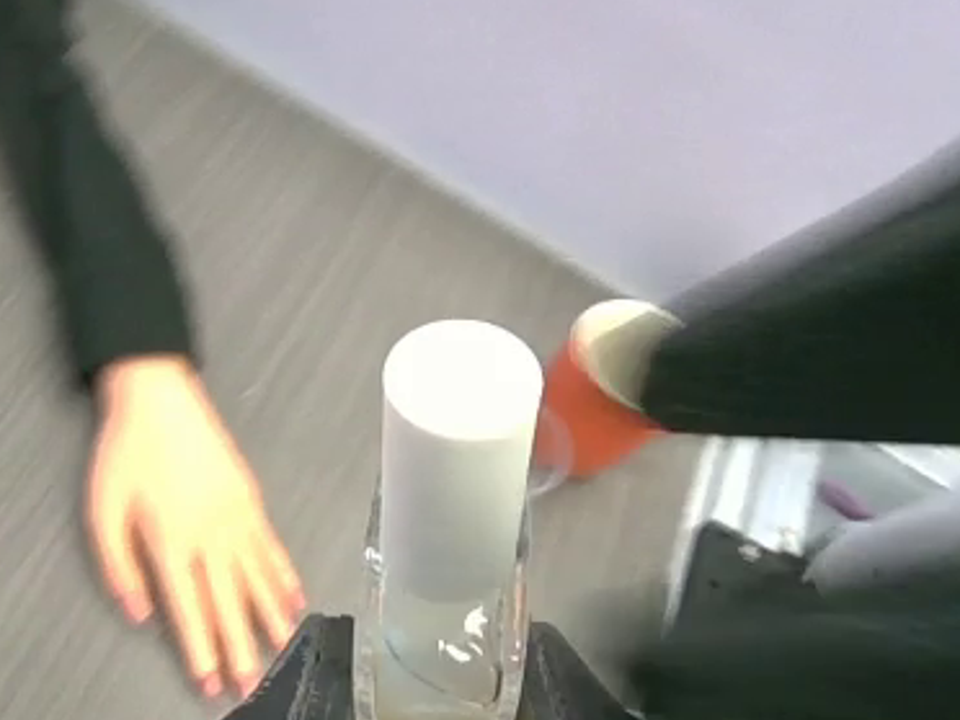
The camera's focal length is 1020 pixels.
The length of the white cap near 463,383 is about 31 mm.
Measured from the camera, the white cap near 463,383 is 99 mm away.
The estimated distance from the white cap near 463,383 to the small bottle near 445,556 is 20 mm.
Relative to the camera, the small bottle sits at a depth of 108 mm.
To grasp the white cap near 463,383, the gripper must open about 14 mm.
